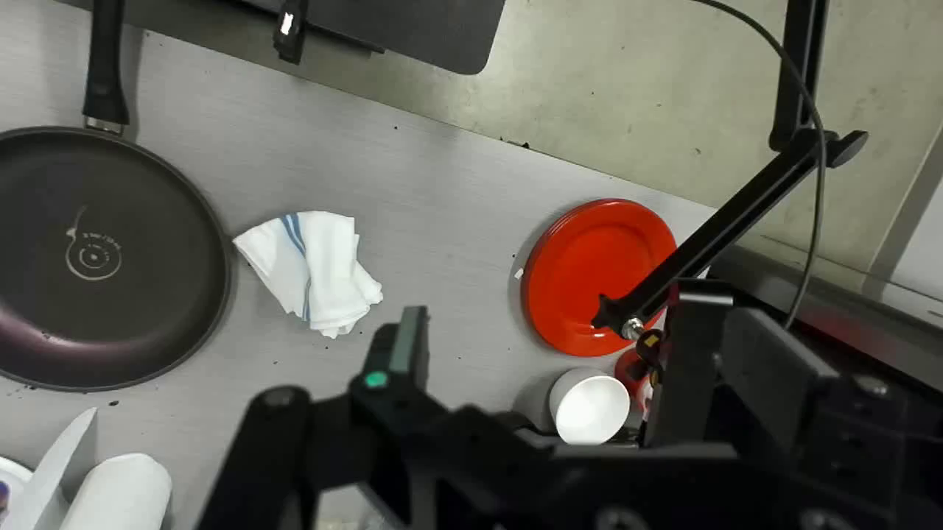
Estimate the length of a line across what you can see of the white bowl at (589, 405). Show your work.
Real size: about 12.3 cm
Opposite edges: (548, 405), (629, 405)
Apparent size = 629 - 548 = 81 px
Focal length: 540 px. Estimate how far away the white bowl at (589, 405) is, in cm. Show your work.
Distance from the camera = focal length * real size / apparent size = 540 * 12.3 / 81 = 82.0 cm
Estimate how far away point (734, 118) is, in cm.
169.2
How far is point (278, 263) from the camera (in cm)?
60.4
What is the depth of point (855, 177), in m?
1.89
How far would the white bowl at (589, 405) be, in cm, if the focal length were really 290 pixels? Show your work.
Distance from the camera = focal length * real size / apparent size = 290 * 12.3 / 81 = 44.0 cm
